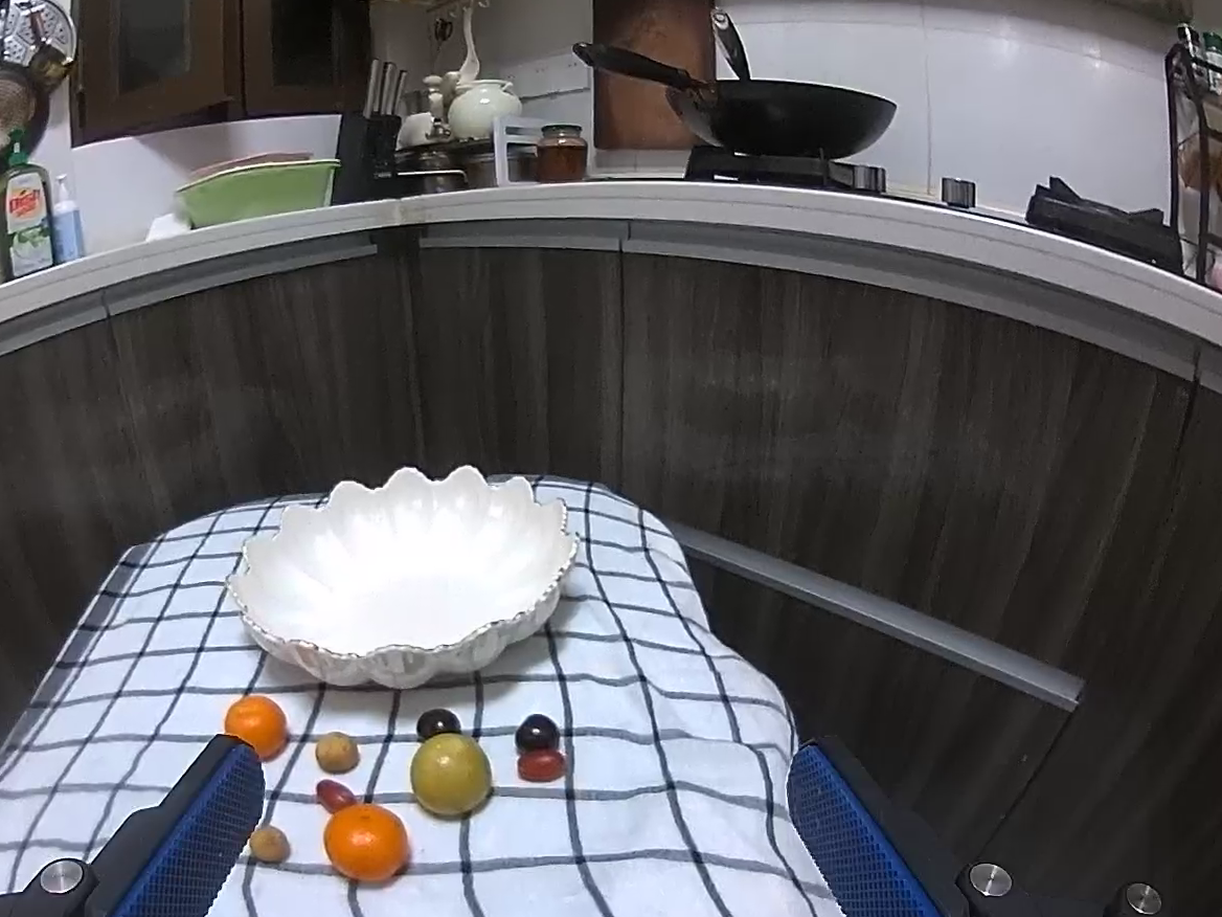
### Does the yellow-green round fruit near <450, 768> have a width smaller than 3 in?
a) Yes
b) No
a

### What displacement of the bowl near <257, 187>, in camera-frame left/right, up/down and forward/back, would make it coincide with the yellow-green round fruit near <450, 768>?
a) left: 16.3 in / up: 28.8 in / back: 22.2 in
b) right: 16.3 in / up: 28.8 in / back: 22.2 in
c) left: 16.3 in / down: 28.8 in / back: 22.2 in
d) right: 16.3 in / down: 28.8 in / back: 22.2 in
d

